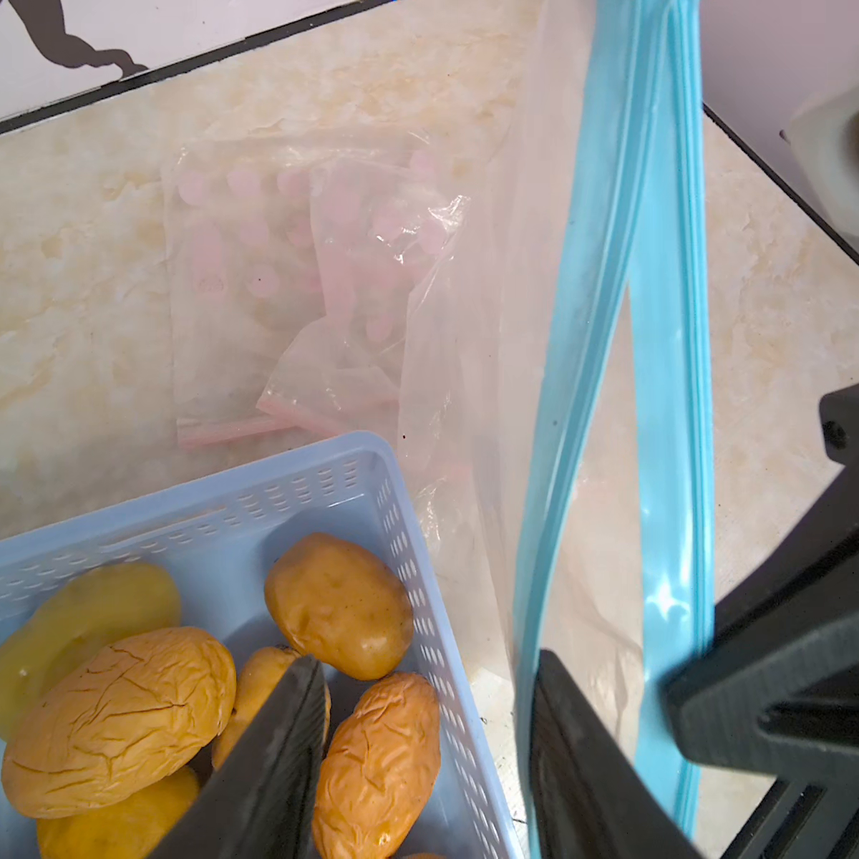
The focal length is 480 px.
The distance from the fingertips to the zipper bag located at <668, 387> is 7.3 centimeters.
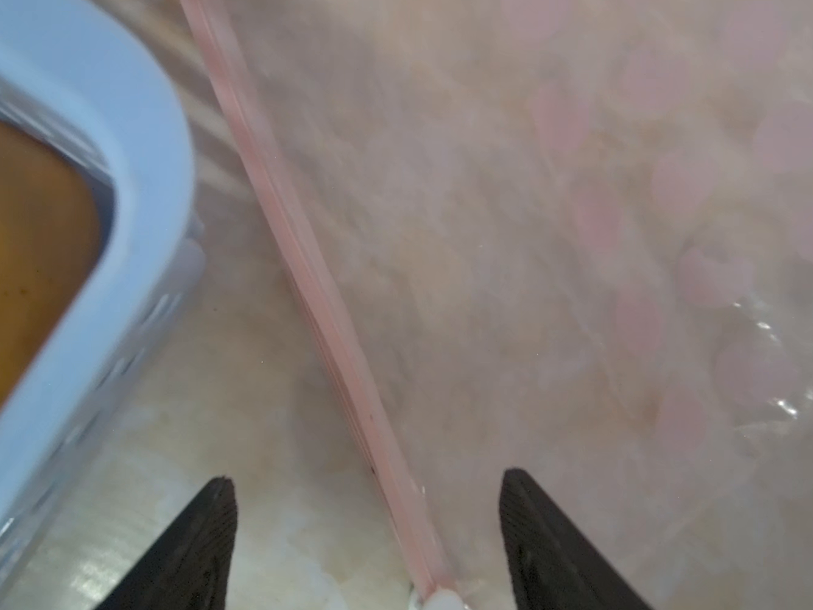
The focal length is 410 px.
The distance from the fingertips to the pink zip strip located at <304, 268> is 6.3 centimeters.
